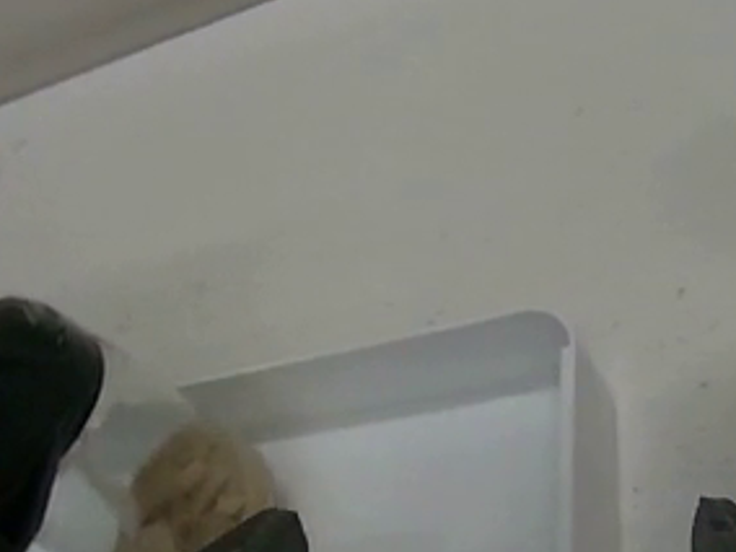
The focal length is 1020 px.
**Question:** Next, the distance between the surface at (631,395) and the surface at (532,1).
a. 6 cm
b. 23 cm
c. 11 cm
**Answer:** b

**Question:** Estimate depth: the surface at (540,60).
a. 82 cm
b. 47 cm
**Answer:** b

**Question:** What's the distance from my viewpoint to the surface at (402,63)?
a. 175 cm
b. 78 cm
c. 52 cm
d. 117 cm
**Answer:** c

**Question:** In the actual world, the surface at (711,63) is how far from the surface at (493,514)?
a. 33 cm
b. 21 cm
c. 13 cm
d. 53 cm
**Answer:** b

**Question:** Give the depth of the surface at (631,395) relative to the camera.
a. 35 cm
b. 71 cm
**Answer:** a

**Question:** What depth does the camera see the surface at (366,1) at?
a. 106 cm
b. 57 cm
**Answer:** b

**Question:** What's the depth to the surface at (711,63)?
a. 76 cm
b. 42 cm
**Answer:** b

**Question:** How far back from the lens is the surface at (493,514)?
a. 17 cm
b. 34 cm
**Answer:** b

